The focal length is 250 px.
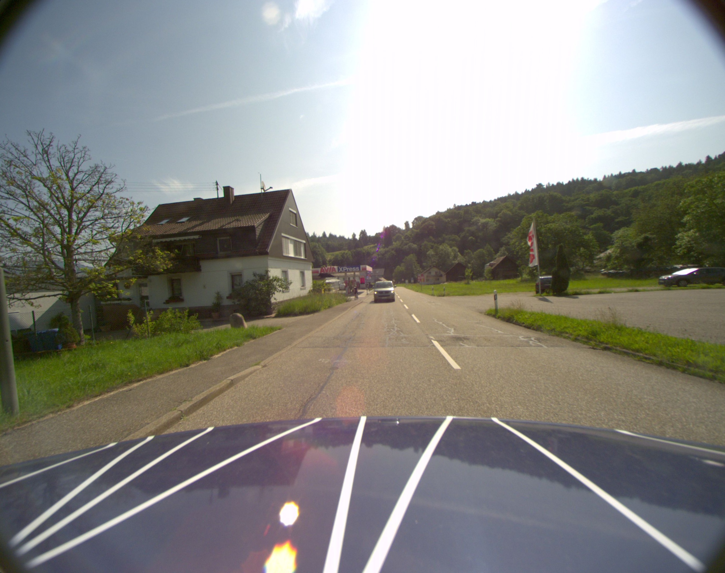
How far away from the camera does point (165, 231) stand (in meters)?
19.7

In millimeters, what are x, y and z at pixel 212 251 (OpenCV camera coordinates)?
(-11130, -2771, 18756)

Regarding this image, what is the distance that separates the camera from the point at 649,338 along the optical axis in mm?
5736

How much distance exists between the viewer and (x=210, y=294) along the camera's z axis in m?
19.1

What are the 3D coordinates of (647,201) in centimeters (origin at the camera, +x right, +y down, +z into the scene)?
(4735, -1462, 4258)

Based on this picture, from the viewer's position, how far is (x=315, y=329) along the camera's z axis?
989 centimetres

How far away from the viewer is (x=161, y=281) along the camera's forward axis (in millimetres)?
19529

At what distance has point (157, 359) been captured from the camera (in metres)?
6.18

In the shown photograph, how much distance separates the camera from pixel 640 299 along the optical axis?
43.6 feet

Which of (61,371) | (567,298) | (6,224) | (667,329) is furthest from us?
(567,298)

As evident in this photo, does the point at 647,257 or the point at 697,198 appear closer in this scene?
the point at 697,198

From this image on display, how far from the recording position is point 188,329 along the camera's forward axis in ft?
34.8

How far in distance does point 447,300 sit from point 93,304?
30155 millimetres

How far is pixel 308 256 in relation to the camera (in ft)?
83.1

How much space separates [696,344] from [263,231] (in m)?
21.0

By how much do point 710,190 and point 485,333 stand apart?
46.3 m

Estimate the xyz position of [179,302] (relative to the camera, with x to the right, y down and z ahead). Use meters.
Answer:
(-13.91, 1.03, 19.21)

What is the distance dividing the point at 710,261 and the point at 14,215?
5722 cm

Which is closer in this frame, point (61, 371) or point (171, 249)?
point (61, 371)

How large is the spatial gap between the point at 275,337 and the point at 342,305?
1257 centimetres

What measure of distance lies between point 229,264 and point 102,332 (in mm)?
10791

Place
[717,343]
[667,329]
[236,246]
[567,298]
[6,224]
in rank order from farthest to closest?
1. [236,246]
2. [567,298]
3. [6,224]
4. [667,329]
5. [717,343]

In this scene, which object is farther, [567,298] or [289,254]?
[289,254]
